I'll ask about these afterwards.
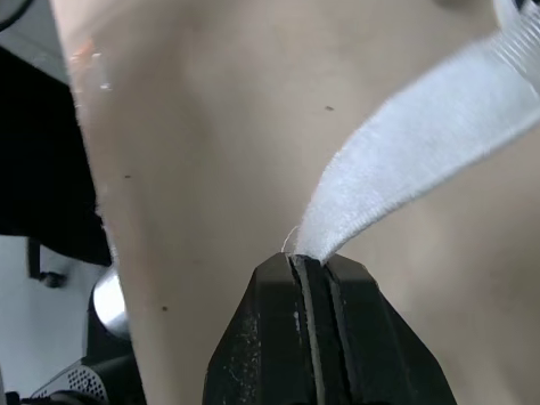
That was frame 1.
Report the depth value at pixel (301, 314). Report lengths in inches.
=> 2.6
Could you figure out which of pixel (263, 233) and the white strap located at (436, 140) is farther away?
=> pixel (263, 233)
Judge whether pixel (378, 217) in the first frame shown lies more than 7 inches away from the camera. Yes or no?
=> No.
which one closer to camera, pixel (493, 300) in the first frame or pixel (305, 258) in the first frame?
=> pixel (305, 258) in the first frame
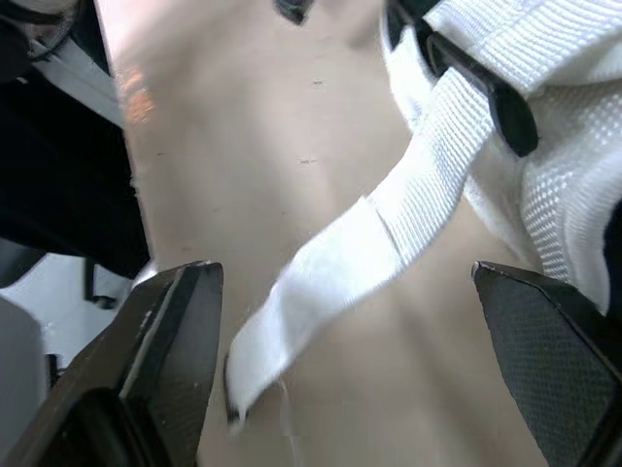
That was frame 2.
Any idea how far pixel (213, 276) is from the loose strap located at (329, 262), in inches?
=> 1.4
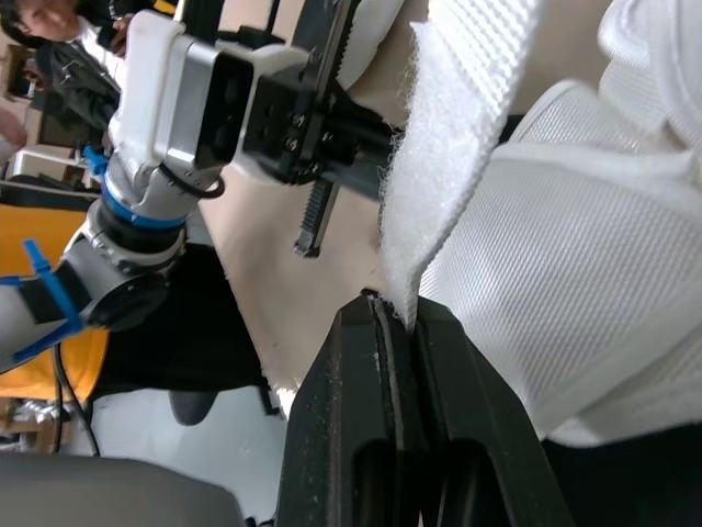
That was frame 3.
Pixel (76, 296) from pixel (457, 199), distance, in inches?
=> 13.1
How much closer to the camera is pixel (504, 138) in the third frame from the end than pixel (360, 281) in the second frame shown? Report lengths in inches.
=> 1.2
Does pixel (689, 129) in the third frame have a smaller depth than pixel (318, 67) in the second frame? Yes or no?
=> Yes.
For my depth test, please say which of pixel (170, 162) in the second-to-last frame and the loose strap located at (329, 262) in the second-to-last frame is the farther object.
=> pixel (170, 162) in the second-to-last frame
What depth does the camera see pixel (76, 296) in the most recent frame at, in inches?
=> 12.3
